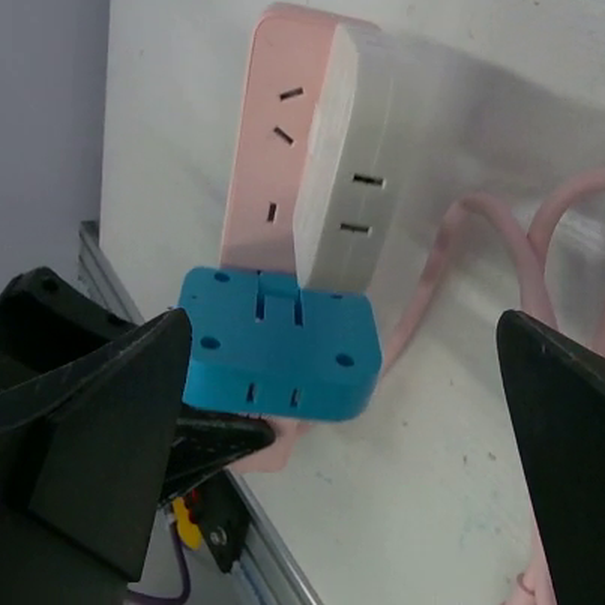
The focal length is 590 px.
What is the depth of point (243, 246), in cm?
20.5
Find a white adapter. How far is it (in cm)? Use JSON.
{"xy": [364, 132], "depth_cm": 14.7}
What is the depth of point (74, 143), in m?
0.592
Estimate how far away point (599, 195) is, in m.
0.189
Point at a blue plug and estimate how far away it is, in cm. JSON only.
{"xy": [284, 350], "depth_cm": 17.5}
